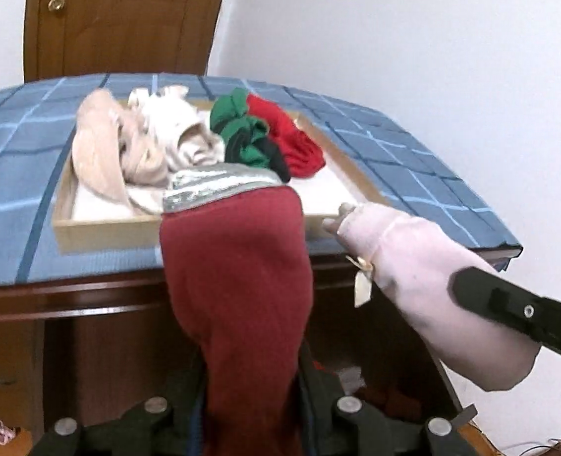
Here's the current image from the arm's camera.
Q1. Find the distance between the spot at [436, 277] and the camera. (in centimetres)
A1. 12.9 centimetres

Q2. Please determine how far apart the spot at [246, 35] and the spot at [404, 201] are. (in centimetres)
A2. 128.2 centimetres

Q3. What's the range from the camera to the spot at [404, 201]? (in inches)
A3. 15.9 inches

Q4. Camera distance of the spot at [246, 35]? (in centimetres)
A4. 125.6 centimetres

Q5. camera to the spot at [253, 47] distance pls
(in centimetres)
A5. 125.0 centimetres

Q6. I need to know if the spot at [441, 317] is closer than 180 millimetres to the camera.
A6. Yep

